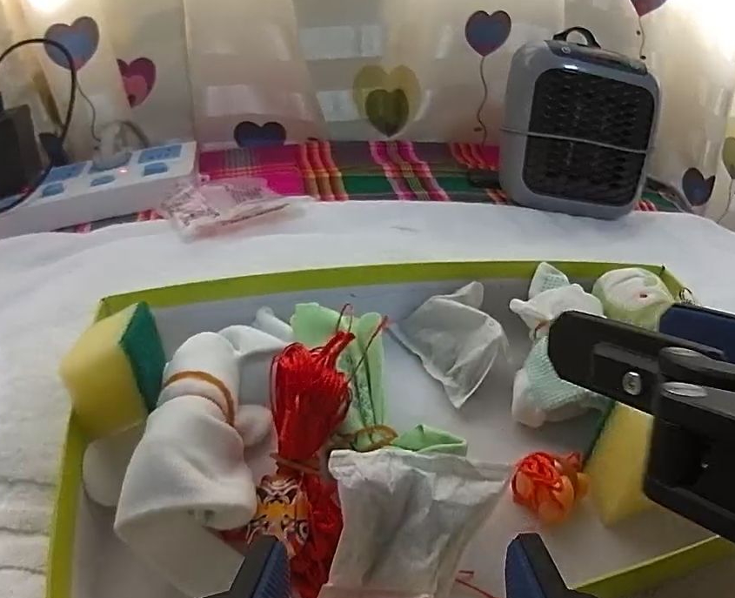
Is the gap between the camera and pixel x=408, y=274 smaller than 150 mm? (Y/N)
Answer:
N
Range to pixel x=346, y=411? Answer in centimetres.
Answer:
Approx. 17.2 cm
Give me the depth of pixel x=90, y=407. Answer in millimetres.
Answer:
Approx. 152 mm
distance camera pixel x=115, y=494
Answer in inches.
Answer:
Approx. 6.0 in
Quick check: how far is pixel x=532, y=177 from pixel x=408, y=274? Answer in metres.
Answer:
Approx. 0.194 m
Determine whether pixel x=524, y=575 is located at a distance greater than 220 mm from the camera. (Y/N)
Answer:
N
